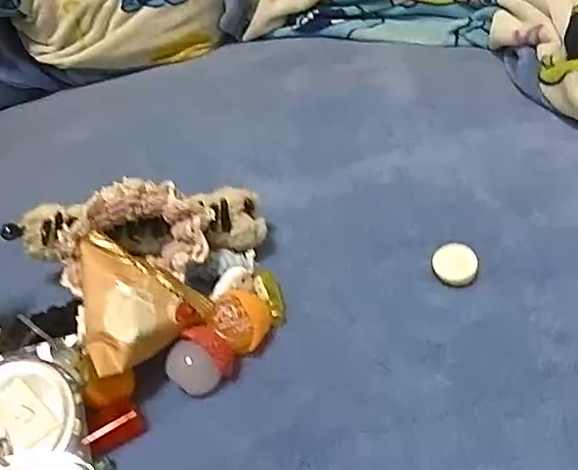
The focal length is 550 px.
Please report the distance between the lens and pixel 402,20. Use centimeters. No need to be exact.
57
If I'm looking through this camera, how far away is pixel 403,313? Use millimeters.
220
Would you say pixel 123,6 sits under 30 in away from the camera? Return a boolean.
True
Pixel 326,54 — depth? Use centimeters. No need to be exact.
54
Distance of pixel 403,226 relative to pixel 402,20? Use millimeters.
388
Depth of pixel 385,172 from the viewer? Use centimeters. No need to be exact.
32
